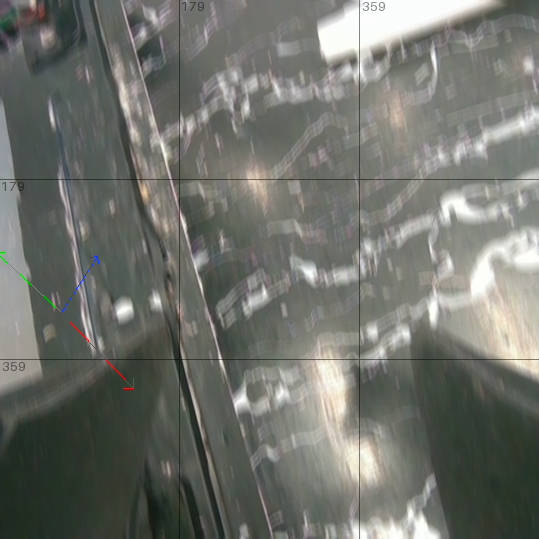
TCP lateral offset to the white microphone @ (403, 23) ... Right: 75 mm.
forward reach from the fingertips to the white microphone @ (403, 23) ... 231 mm.
